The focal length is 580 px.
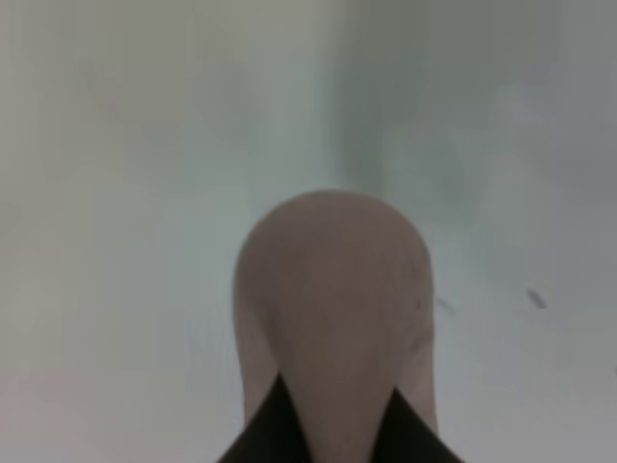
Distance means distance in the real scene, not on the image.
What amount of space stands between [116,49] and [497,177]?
0.483 feet

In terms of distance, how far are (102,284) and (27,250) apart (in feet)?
0.121

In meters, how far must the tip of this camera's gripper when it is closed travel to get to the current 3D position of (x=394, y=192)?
0.098

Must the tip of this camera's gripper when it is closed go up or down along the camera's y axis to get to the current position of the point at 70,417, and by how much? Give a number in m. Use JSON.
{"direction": "down", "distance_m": 0.047}

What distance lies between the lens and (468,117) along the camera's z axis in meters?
0.192

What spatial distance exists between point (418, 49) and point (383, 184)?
0.046 meters

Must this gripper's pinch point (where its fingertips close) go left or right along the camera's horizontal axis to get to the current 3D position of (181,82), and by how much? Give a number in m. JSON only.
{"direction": "left", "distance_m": 0.051}

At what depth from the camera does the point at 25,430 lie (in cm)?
25.8

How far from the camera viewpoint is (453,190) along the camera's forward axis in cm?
19.7

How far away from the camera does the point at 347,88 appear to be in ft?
0.659

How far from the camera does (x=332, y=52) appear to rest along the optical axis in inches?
7.90

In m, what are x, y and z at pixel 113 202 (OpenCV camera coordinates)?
(-0.077, -0.013, 0.232)

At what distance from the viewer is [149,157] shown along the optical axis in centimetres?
22.4

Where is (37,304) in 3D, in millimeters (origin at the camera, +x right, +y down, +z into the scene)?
(-114, 29, 249)

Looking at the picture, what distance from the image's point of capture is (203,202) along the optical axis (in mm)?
221

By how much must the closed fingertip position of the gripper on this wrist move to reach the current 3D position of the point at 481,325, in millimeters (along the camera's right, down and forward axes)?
(56, 1, 83)

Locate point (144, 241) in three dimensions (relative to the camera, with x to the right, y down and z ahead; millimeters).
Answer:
(-64, 3, 231)

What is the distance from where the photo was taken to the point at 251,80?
20.9 centimetres

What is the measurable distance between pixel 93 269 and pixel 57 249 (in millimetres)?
18

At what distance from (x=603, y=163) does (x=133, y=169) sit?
167 mm

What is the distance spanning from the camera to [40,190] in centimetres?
24.0

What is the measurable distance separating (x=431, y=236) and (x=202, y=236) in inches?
3.39
